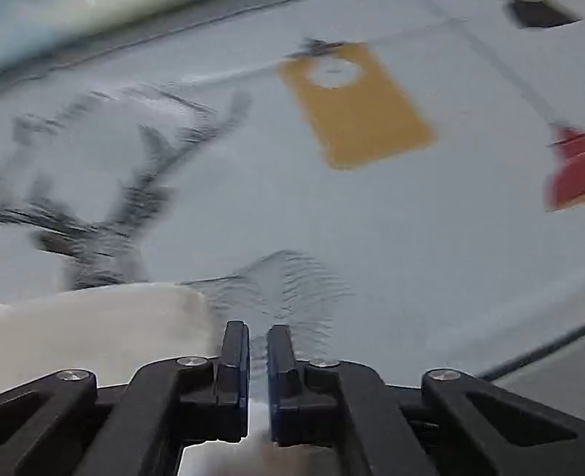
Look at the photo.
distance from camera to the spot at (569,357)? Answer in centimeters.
18.7 centimeters
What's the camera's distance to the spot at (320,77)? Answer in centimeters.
32.3 centimeters
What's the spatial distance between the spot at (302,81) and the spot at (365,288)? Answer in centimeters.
15.4 centimeters
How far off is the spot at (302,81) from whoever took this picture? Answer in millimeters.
323 millimeters
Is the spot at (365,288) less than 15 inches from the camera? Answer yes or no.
Yes
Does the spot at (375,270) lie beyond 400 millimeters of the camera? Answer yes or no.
No
